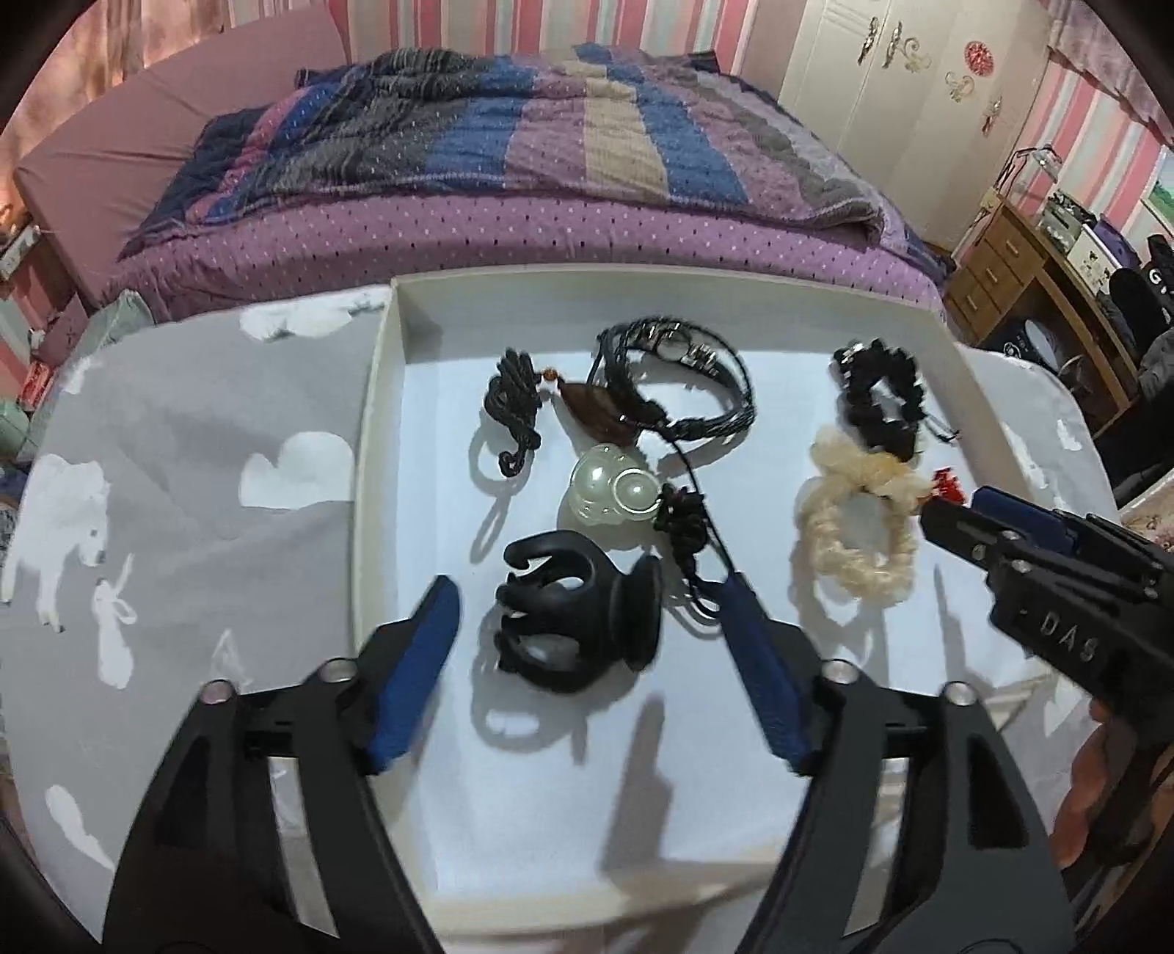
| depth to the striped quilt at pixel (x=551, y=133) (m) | 0.822 |
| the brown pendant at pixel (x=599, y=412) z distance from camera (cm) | 18.2 |
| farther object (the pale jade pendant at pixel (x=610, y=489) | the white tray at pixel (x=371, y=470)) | pale jade pendant |
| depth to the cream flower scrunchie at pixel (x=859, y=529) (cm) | 17.2 |
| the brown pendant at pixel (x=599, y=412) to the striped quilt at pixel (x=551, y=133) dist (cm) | 97.9 |
